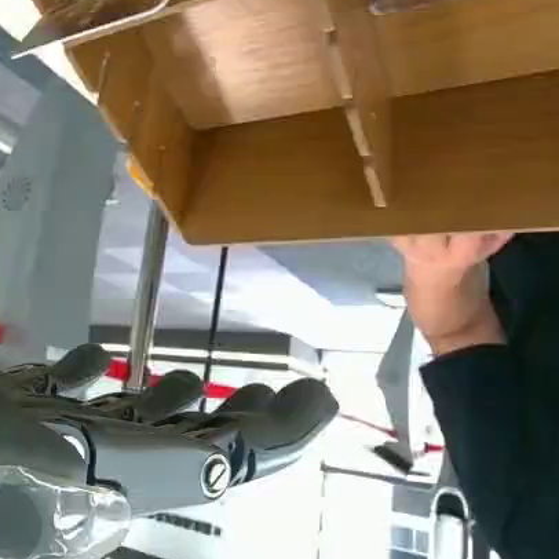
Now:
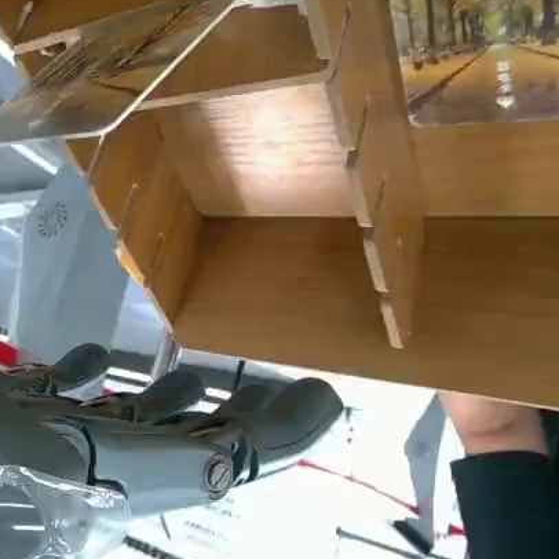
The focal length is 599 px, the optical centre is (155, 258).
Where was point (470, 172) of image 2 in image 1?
[425, 51]
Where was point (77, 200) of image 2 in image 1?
[42, 167]
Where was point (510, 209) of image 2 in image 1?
[460, 80]
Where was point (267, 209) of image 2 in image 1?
[252, 115]
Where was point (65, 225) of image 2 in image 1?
[30, 197]
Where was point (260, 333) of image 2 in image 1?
[259, 220]
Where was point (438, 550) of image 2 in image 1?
[417, 467]
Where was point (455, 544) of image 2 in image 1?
[431, 460]
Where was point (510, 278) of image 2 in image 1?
[466, 136]
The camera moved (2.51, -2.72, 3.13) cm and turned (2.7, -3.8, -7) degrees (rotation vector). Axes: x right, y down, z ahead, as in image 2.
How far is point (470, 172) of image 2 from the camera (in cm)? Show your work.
Same point in image 1: (425, 51)
Lens distortion: small
Corrected for the turn = (425, 51) rotated by (-2.7, 3.8, 7) degrees = (492, 113)
Parallax in y = 113 - 172 = -59 px
Pixels from centre = 113 - 258 = -145 px
Depth = (focal length * move down - pixels from centre * move ahead) / parallax = (599 * (-2.72) - (-145) * 3.13) / (-59) = (-1629.28 - (-453.85)) / (-59) = -1175.43 / (-59) = 19.9 cm
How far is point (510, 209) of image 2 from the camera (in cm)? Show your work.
Same point in image 1: (460, 80)
Lens distortion: small
Corrected for the turn = (460, 80) rotated by (-2.7, 3.8, 7) degrees = (526, 146)
Parallax in y = 146 - 209 = -63 px
Pixels from centre = 146 - 258 = -112 px
Depth = (focal length * move down - pixels from centre * move ahead) / parallax = (599 * (-2.72) - (-112) * 3.13) / (-63) = (-1629.28 - (-350.56)) / (-63) = -1278.72 / (-63) = 20.3 cm
